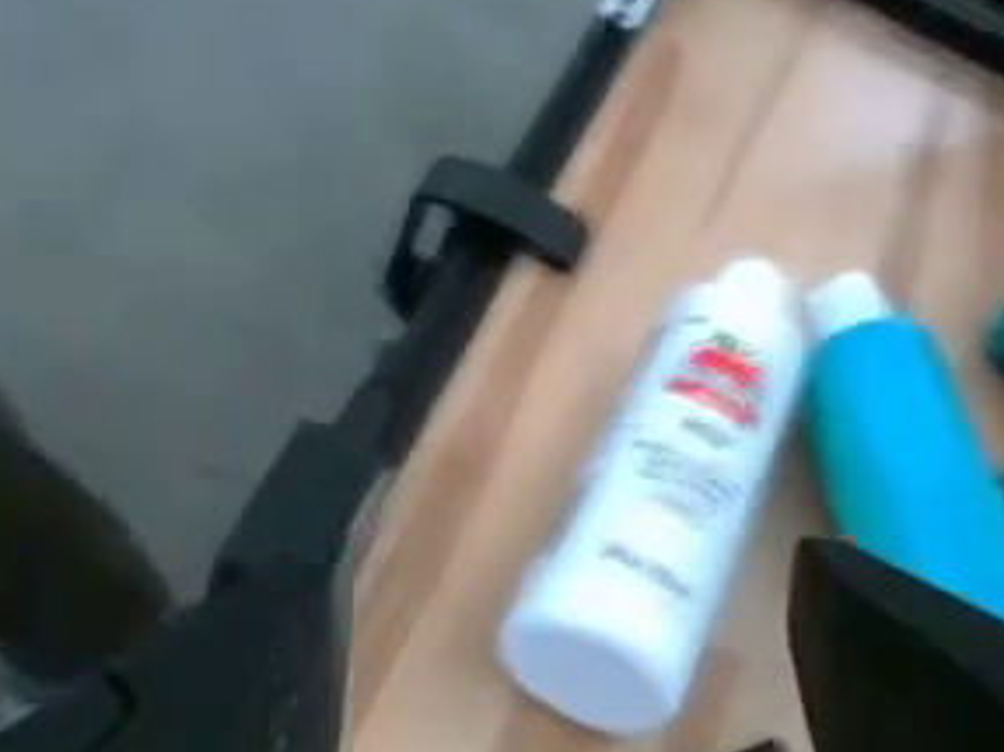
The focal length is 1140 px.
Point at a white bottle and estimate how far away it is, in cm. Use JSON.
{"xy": [610, 624], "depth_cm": 27.0}
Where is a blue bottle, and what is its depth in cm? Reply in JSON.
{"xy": [911, 484], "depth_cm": 33.3}
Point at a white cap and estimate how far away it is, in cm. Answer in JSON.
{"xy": [851, 299], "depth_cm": 37.5}
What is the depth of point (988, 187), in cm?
50.3
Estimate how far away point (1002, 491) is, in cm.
34.0
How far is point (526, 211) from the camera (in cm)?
39.5
